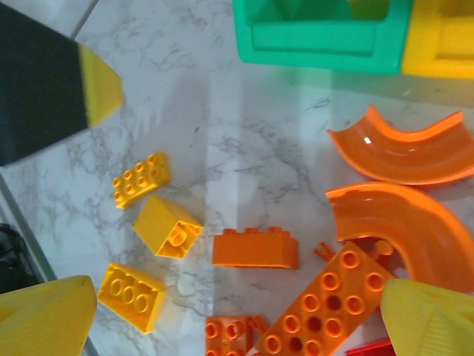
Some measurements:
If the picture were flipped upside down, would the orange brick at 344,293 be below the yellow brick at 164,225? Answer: no
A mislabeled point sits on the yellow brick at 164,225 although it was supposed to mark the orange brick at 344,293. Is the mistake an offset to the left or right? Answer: left
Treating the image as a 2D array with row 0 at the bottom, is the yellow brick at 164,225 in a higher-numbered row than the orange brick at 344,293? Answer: yes
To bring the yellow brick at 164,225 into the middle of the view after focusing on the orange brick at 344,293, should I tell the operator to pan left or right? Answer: left
